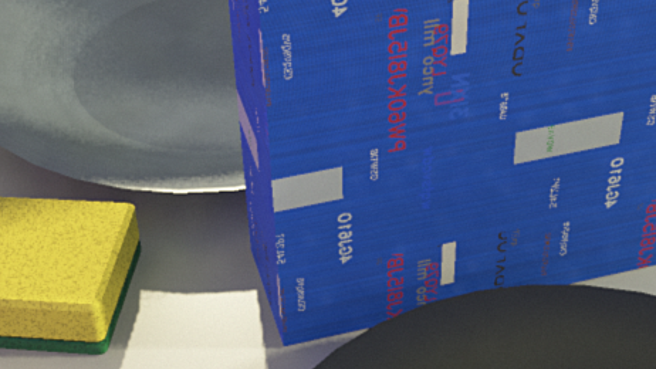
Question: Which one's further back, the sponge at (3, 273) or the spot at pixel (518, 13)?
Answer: the sponge at (3, 273)

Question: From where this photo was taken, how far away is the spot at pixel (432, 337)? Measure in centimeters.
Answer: approx. 39.8 cm

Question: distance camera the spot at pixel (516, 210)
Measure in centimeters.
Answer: approx. 41.2 cm

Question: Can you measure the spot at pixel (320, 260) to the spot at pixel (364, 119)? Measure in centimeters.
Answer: approx. 5.8 cm

